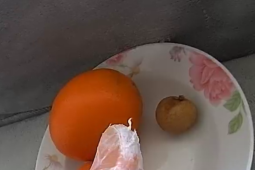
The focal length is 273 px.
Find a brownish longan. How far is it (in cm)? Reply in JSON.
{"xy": [177, 114], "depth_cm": 18.0}
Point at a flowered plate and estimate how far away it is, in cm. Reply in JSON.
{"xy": [233, 151], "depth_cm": 14.7}
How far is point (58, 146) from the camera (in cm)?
21.1
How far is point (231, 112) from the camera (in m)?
0.16
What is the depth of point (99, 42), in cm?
21.3
